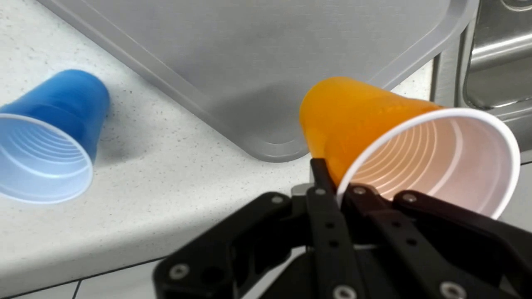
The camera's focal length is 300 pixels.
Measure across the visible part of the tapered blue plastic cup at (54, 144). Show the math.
Real size: about 12.2 cm
Edge pixels: (54, 75), (54, 202)
Size in pixels = 202 - 75 = 127 px
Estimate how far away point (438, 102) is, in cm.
39.9
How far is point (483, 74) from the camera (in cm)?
38.3
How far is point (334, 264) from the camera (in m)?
0.08
